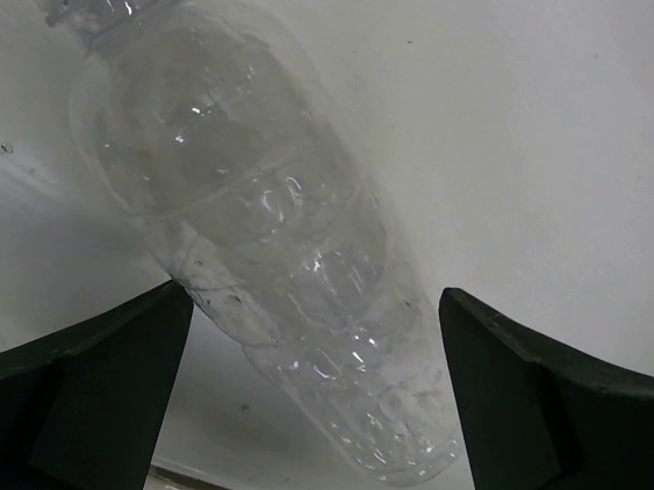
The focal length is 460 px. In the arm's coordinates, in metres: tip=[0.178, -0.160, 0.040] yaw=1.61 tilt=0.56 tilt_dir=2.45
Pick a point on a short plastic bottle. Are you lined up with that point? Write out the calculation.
Short plastic bottle: at (203, 122)
Going straight down, the gripper lands at: (297, 271)
Offset right in the picture ≈ -0.026 m
Offset up in the picture ≈ 0.053 m
Picture right, in the arm's axes = (cos(yaw), sin(yaw)) = (cos(1.61), sin(1.61)) = (-0.039, 0.999)
Picture up, in the arm's axes = (-sin(yaw), cos(yaw)) = (-0.999, -0.039)
Move = offset right × picture right + offset up × picture up = -0.026 × (-0.039, 0.999) + 0.053 × (-0.999, -0.039) = (-0.052, -0.028) m
New position = tip + move = (0.178, -0.160) + (-0.052, -0.028) = (0.126, -0.188) m
Distance to move = √((-0.052)² + (-0.028)²) = 0.059 m
Lined up (within 0.02 m)? 0.059 ≥ 0.02, so no
